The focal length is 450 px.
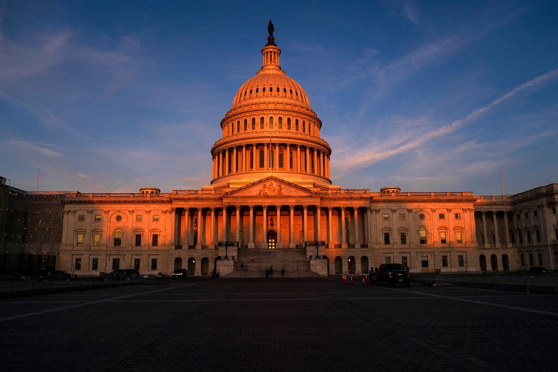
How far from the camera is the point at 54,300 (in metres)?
27.5

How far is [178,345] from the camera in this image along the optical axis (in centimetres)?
1231

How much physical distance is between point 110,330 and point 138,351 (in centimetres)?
419

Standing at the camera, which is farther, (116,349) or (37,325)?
(37,325)

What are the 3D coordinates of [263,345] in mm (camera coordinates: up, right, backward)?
(-4314, -430, -12148)

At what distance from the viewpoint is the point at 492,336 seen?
43.3 feet

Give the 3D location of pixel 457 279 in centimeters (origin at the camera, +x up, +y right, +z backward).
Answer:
(-1021, 1961, -4912)

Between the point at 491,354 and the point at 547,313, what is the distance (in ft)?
33.0

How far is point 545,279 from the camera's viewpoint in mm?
36781

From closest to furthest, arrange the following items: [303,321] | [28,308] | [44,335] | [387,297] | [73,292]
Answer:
1. [44,335]
2. [303,321]
3. [28,308]
4. [387,297]
5. [73,292]

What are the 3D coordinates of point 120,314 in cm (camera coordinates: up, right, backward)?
(-567, -703, -1984)

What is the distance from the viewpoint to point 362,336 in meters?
13.5

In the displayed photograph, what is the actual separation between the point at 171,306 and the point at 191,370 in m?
14.8

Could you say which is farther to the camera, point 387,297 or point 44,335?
point 387,297

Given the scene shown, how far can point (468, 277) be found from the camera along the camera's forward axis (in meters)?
53.7

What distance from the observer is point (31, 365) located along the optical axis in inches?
391

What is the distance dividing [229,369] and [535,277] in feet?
123

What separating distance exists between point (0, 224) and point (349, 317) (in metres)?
76.4

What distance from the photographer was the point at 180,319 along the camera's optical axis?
17953 mm

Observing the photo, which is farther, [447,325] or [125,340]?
[447,325]

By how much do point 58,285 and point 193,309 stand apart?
26.8 meters

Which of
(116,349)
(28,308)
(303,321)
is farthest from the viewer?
(28,308)

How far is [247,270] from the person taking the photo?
69875 mm
